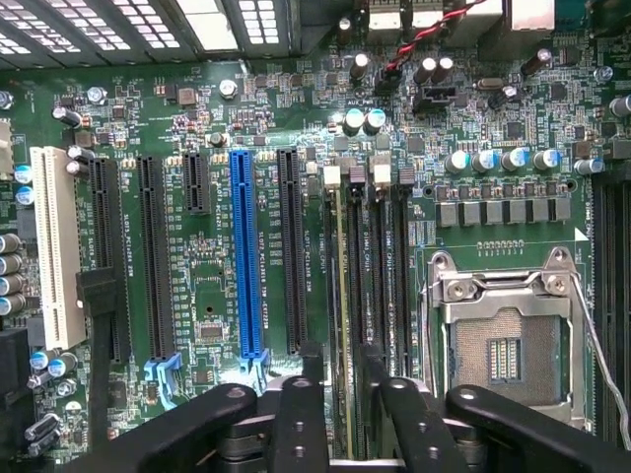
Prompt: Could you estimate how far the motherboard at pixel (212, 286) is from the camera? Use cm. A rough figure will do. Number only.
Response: 18

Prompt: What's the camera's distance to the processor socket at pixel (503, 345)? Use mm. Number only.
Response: 179

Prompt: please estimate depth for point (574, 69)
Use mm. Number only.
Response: 177

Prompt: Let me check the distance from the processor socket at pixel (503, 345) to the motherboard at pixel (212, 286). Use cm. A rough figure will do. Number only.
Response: 14

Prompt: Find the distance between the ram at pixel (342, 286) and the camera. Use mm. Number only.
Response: 172

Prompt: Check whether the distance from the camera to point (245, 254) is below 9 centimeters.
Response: no

